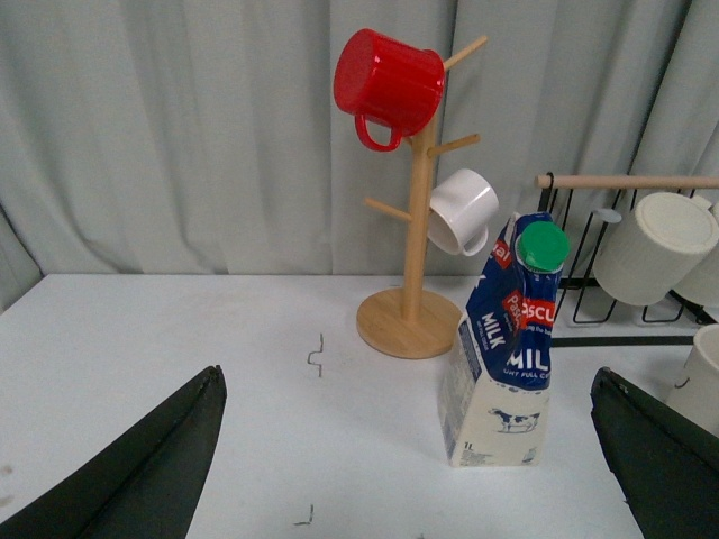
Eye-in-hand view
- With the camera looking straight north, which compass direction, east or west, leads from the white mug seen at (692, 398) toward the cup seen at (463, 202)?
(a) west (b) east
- a
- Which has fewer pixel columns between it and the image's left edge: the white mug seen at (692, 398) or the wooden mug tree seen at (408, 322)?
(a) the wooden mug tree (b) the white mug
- a
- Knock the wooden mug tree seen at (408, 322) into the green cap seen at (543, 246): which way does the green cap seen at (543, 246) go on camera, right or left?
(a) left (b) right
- b
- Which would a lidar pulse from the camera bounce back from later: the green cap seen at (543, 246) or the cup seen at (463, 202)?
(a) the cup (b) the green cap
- a
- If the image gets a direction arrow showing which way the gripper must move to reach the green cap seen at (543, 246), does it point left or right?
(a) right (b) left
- a
